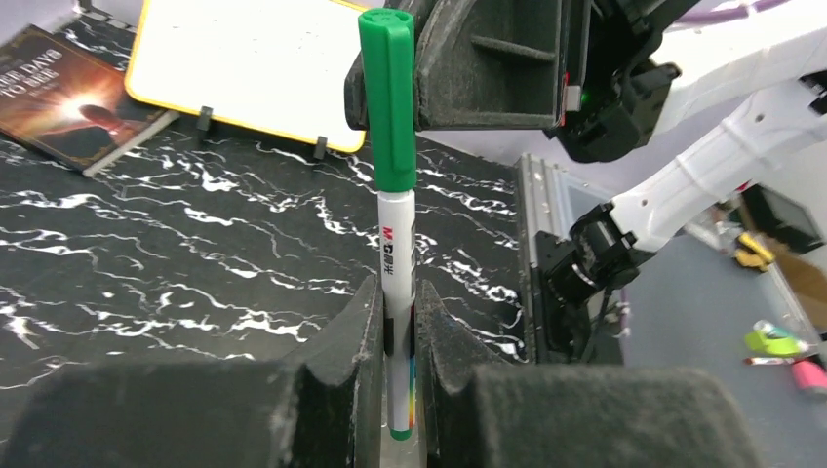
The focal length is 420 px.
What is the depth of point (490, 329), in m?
0.51
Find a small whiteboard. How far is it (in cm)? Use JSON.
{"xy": [245, 58], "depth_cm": 54.6}
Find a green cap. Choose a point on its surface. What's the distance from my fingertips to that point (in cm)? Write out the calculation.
Where the fingertips would meet: pixel (400, 291), depth ≈ 14.9 cm
Green cap: pixel (386, 24), depth ≈ 8.5 cm
Ahead = object depth − fingertip depth = 8.5 − 14.9 = -6.4 cm
Right of the fingertips ≈ -0.2 cm
Down from the fingertips ≈ -6.2 cm
Straight-line distance = √(ahead² + right² + down²) = √((-6.4)² + (-0.2)² + (-6.2)²) = 8.9 cm
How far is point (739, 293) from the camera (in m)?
0.74
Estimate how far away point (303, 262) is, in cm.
47.7
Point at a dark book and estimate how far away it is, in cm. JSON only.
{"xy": [73, 116], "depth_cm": 48.1}
